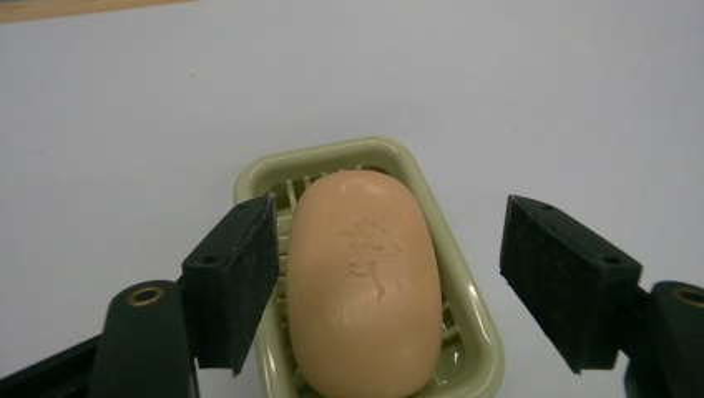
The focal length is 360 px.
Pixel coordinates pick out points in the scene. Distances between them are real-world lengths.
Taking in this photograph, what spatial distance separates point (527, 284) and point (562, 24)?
28.9 cm

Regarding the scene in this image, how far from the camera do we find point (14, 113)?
215mm

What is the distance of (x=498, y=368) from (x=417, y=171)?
0.285ft

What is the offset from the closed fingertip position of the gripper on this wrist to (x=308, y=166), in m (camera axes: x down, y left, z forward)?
(-0.023, 0.031, 0.060)

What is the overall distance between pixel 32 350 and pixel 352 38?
25.4cm

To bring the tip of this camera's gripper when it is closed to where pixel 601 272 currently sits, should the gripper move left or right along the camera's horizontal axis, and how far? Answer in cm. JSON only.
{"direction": "right", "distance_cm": 3.5}

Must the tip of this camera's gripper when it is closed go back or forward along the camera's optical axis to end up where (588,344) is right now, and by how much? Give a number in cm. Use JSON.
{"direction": "back", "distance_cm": 4.6}

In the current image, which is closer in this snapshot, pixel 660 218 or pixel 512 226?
pixel 512 226

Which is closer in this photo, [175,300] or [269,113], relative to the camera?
[175,300]

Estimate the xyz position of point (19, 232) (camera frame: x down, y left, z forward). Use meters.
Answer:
(0.017, 0.164, 0.176)

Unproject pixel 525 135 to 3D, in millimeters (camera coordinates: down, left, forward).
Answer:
(-40, -108, 224)

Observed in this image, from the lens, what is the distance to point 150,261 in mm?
171

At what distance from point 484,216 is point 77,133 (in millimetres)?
237

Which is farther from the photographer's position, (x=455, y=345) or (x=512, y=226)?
(x=455, y=345)

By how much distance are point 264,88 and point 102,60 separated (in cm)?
11.5

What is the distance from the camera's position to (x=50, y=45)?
0.247 metres

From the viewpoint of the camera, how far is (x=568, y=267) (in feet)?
0.234

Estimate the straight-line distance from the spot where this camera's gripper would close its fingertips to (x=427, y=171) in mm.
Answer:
100

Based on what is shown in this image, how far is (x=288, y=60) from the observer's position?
251mm

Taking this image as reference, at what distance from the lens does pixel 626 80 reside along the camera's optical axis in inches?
10.04

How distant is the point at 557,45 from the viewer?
0.272m

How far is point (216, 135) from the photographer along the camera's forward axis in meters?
0.213

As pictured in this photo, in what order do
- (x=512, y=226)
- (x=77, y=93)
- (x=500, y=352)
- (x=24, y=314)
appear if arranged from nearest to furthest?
(x=512, y=226) → (x=500, y=352) → (x=24, y=314) → (x=77, y=93)

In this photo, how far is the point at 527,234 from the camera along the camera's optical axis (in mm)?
84

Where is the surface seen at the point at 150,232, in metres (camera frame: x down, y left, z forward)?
(0.017, 0.101, 0.179)

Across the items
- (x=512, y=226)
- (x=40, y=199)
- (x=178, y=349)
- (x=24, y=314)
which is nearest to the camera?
(x=178, y=349)

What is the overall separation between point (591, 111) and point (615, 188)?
61 mm
